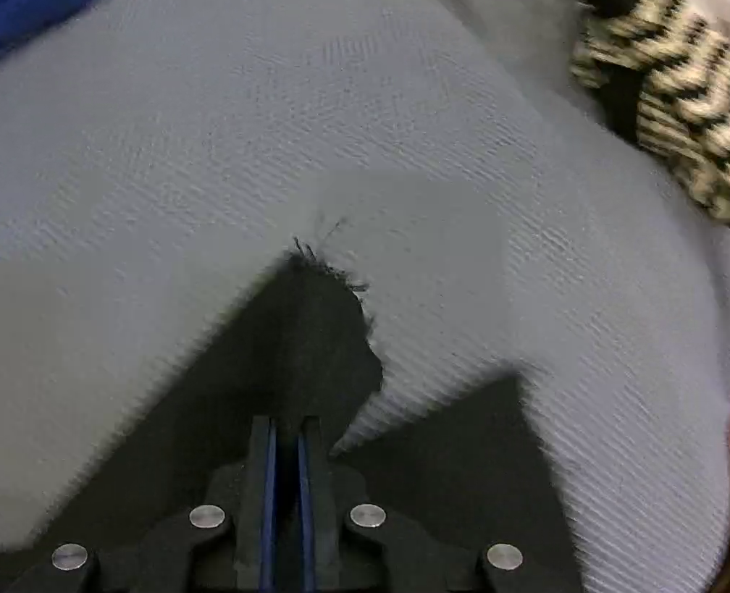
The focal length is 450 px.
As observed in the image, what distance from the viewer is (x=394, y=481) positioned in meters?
0.176

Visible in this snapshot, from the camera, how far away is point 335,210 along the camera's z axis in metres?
0.214

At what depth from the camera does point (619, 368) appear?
0.723ft

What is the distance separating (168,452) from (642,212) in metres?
0.412

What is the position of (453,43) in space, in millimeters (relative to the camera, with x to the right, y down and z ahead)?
(69, -176, 275)

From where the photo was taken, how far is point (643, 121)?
0.359 metres

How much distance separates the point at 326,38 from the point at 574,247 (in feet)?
0.648

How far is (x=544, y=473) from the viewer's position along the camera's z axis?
19.1cm

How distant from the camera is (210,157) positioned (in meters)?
0.211

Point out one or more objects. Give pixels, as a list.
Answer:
- striped knit (672,111)

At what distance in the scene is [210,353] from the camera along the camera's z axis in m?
0.182

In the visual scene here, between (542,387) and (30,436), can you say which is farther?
(542,387)

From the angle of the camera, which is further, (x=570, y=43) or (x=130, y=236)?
(x=570, y=43)

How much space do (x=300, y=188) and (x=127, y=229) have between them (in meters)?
0.088

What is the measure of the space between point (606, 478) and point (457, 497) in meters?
0.094

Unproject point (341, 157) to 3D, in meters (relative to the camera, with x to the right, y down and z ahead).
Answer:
(-0.011, -0.072, 0.225)

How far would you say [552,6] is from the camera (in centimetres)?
38.5

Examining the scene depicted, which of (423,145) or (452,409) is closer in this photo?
(452,409)
